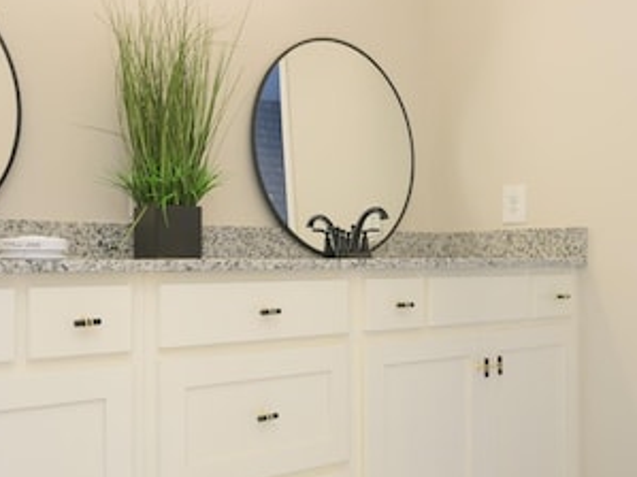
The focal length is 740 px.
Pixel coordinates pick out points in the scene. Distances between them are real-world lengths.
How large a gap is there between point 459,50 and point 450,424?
137 centimetres

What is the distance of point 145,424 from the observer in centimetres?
154

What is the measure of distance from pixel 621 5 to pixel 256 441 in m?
1.71

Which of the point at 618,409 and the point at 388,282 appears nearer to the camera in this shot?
the point at 388,282

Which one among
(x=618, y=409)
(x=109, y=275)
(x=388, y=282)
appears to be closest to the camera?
(x=109, y=275)

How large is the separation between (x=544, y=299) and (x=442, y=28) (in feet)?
3.53

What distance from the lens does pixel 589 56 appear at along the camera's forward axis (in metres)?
2.48

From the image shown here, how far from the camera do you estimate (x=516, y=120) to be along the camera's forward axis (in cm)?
267

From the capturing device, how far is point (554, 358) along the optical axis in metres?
2.47

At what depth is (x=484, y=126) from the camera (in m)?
2.76

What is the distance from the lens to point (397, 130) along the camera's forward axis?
2767mm

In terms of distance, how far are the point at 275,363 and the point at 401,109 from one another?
1.34m

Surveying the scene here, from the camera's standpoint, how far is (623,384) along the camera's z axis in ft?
8.08

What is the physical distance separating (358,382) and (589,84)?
125cm

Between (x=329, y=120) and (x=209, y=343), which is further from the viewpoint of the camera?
(x=329, y=120)

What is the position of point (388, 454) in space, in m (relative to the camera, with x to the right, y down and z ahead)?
(0.16, 0.53, 1.99)

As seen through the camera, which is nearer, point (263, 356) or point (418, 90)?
point (263, 356)

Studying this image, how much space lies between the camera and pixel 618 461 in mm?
2478

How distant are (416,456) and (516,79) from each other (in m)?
1.32

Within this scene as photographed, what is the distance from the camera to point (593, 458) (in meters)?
2.54

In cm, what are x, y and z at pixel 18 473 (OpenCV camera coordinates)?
(-56, 44, 135)

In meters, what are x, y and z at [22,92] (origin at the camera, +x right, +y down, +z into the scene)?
(-0.77, -0.38, 1.81)

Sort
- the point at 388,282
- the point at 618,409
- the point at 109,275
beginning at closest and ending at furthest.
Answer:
the point at 109,275
the point at 388,282
the point at 618,409
